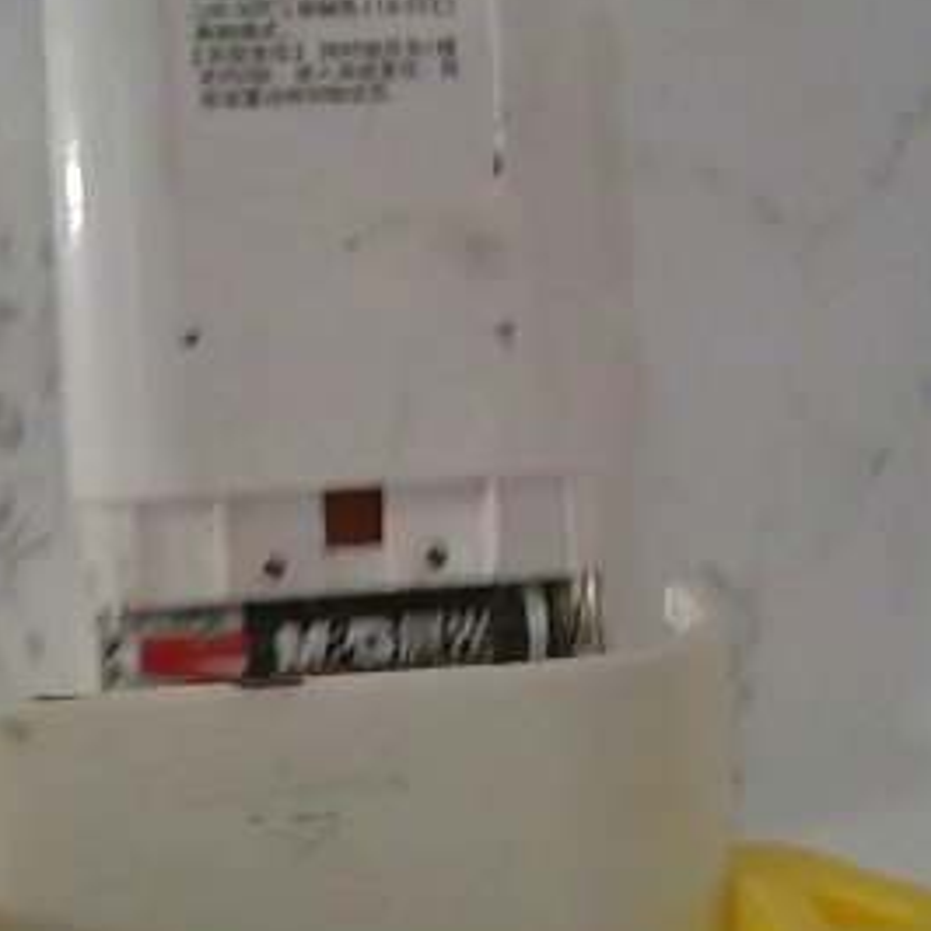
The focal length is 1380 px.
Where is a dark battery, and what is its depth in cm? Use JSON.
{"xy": [264, 642], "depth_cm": 12.9}
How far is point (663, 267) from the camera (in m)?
0.15
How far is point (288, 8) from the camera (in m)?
0.13
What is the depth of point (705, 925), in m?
0.08
